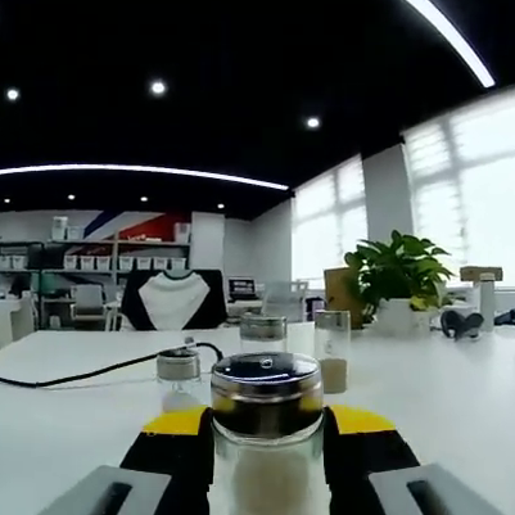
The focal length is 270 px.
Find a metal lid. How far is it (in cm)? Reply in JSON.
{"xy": [254, 326], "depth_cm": 29.6}
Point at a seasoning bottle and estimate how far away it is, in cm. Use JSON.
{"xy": [331, 329], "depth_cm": 37.7}
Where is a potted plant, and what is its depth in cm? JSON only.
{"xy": [397, 279], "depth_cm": 82.2}
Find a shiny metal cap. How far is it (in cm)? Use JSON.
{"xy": [266, 394], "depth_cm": 9.1}
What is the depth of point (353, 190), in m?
3.16
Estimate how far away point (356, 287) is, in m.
0.86
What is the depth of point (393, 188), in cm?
256.4
